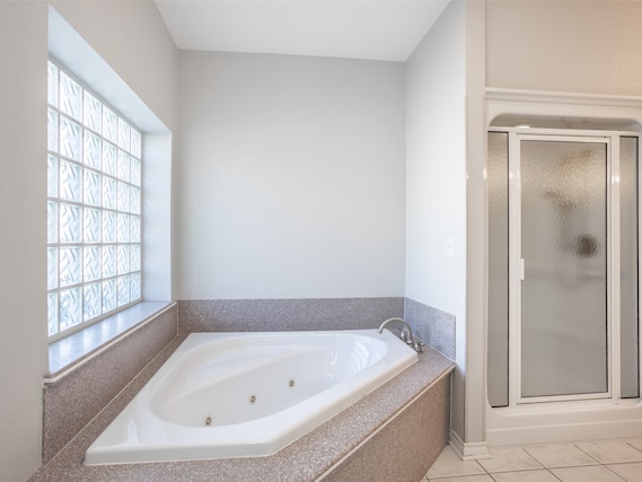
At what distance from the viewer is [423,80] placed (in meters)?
2.48

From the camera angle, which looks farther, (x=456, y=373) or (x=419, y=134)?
(x=419, y=134)

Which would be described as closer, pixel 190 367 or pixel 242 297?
pixel 190 367

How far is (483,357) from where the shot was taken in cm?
198

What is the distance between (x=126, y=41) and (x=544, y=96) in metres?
2.12

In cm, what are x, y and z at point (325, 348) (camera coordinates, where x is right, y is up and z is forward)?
(3, -71, 254)

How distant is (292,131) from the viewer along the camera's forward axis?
8.98 feet

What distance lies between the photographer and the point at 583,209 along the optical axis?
2.14 m

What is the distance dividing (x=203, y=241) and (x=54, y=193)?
45.6 inches

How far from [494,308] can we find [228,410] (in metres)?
1.56

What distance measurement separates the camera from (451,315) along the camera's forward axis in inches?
82.9

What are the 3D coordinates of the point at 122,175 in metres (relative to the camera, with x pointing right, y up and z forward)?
(-1.17, 0.39, 2.30)

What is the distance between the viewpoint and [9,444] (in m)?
1.02

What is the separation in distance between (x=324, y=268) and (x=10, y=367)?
1942 millimetres

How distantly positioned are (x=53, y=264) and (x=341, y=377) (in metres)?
1.67

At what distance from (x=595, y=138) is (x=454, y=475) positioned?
198cm

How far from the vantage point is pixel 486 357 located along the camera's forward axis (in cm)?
204

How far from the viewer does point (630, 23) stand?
82.1 inches

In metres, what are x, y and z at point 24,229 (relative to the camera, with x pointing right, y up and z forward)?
(-0.83, 0.03, 1.09)

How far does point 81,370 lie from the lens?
137 cm

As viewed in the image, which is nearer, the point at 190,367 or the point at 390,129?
the point at 190,367
